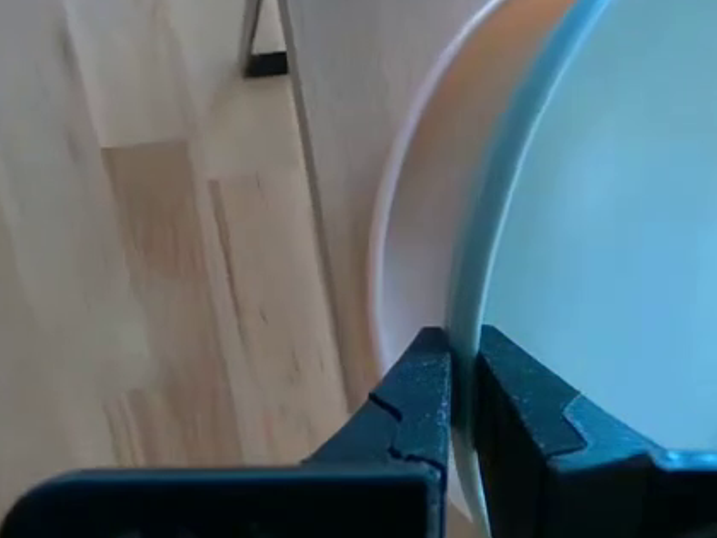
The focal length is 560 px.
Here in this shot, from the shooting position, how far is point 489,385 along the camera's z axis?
0.081m

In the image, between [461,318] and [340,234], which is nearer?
[461,318]

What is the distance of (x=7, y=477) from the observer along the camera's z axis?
28.2 cm

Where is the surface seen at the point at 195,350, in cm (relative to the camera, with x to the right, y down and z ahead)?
(-8.3, 4.2, 29.5)

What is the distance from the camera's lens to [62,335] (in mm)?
277

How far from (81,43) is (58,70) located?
0.62 inches

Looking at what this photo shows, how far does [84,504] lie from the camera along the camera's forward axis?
0.036 metres

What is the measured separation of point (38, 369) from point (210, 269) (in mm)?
92

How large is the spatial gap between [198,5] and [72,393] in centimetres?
19.7

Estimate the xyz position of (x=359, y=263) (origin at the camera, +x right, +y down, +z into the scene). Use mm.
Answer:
(1, -2, 155)

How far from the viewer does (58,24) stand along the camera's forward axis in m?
0.254

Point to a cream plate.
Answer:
(422, 205)

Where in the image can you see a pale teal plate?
[688,205]

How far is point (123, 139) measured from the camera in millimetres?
269

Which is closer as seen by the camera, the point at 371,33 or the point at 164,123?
the point at 371,33

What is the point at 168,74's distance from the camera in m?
0.268

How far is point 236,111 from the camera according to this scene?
279 mm

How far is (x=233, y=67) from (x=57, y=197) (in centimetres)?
10.2

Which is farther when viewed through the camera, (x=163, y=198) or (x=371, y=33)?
(x=163, y=198)
